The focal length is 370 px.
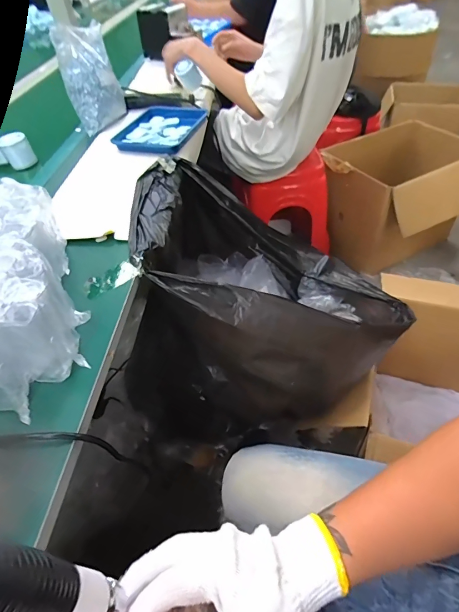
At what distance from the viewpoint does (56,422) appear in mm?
388

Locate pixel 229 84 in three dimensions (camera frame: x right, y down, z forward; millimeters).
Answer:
(1, -569, 940)

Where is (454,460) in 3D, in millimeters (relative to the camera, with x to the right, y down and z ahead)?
(197, 135, 320)

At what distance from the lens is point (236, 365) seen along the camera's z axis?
2.035 feet

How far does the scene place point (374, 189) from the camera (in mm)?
1390

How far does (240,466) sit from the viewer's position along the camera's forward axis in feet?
1.781

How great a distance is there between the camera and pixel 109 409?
1.051m

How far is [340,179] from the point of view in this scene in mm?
1391

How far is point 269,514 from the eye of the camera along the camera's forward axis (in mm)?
467

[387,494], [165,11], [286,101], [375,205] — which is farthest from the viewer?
[375,205]

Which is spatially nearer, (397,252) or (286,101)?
(286,101)

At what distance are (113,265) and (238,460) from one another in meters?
0.351

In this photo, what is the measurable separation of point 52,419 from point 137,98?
35.16 inches

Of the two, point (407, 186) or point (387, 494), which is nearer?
point (387, 494)

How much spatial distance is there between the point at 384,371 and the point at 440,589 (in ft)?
2.508

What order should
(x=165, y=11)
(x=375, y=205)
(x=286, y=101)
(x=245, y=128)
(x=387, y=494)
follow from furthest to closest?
(x=375, y=205)
(x=165, y=11)
(x=245, y=128)
(x=286, y=101)
(x=387, y=494)

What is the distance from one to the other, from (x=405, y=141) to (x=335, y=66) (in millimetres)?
716

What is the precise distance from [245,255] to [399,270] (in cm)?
89.7

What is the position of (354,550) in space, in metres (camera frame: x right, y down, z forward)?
(0.108, 0.210, 0.314)

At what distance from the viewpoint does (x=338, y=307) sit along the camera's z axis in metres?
0.835

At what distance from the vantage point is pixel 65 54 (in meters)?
0.819

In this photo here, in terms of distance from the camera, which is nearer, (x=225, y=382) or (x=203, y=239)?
(x=225, y=382)

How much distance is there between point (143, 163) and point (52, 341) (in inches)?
21.06
